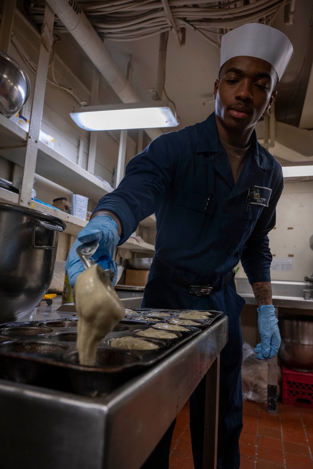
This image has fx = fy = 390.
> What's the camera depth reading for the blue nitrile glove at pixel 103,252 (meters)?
0.632 meters
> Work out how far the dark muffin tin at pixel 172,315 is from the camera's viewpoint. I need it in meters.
0.891 meters
